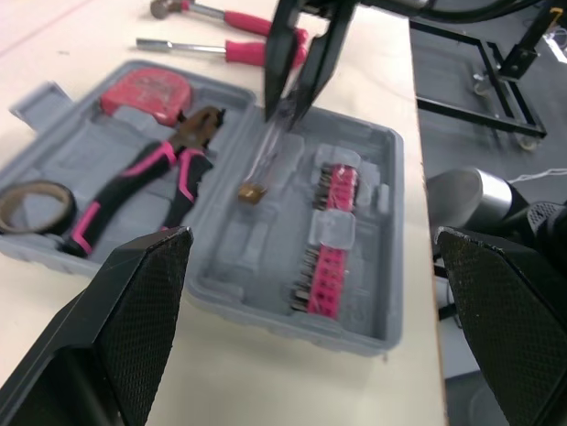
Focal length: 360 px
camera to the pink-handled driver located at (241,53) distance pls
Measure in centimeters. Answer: The z-distance from the camera to the pink-handled driver located at (241,53) is 36.5 centimeters.
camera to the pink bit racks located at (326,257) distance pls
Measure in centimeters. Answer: The z-distance from the camera to the pink bit racks located at (326,257) is 20.9 centimeters.
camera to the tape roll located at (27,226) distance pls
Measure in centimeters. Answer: The z-distance from the camera to the tape roll located at (27,226) is 20.2 centimeters.
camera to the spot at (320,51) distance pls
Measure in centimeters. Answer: The z-distance from the camera to the spot at (320,51) is 19.3 centimeters.
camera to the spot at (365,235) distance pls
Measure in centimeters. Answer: The z-distance from the camera to the spot at (365,235) is 23.2 centimeters.
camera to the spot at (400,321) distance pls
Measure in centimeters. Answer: The z-distance from the camera to the spot at (400,321) is 19.0 centimeters.
